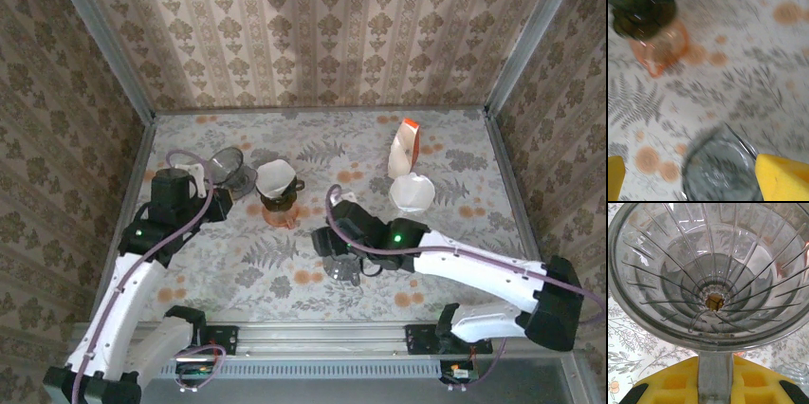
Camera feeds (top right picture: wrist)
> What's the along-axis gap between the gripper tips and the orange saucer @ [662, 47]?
Around 0.206 metres to go.
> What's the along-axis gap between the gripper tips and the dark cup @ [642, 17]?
Around 0.164 metres to go.
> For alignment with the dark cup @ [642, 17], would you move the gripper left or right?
Looks like left.
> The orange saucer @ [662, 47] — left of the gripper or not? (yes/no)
yes
